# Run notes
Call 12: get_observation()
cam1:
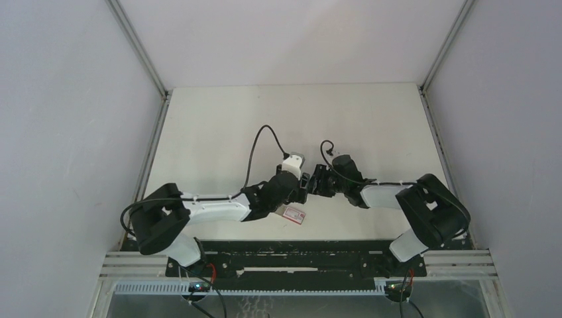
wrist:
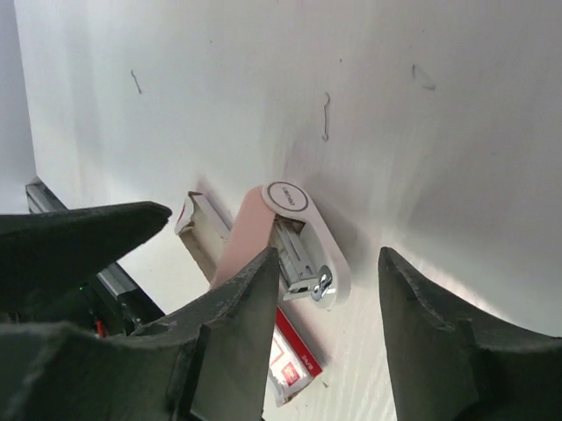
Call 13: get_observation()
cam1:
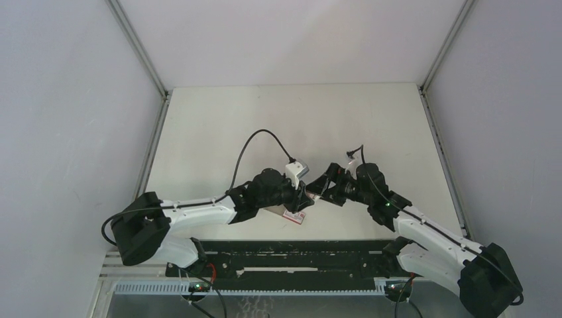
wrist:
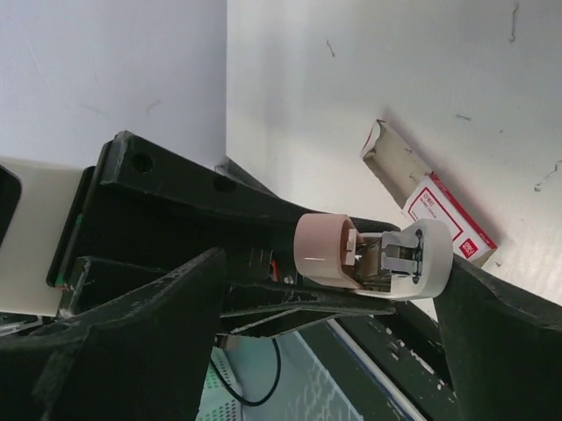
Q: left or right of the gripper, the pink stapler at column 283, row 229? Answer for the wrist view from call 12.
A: Left!
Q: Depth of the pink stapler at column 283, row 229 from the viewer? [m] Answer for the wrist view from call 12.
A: 0.173 m.
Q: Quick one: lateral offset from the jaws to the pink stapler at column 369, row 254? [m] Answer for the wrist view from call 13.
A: That's 0.015 m right.
